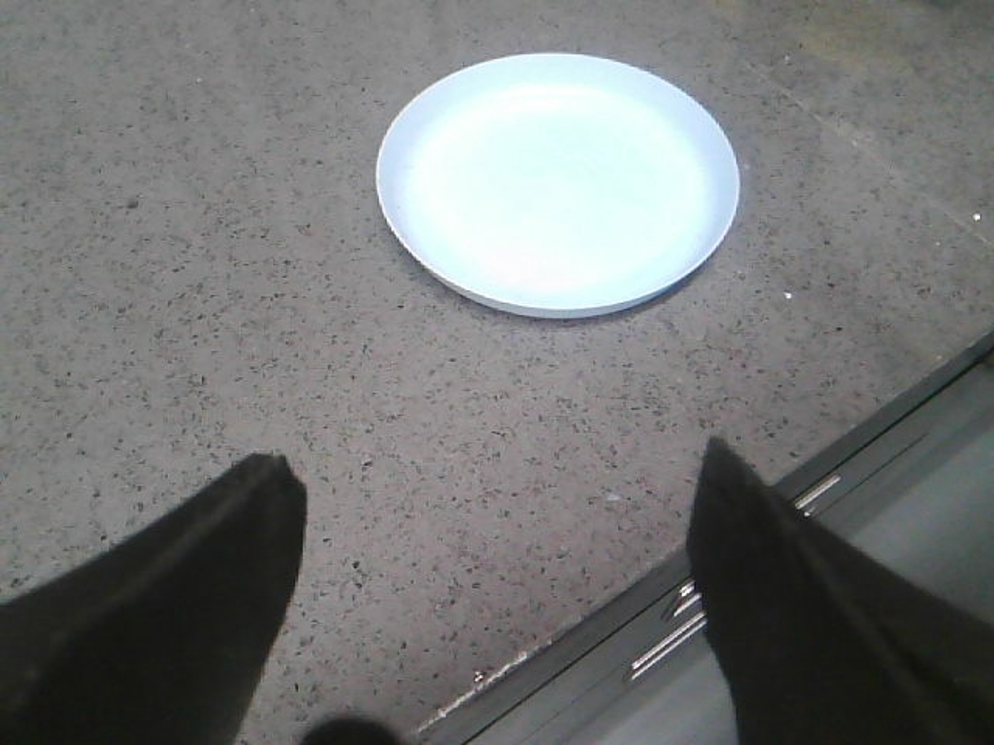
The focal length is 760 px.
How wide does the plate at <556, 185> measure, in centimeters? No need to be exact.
18 cm.
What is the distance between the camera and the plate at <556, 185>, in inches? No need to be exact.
16 in.
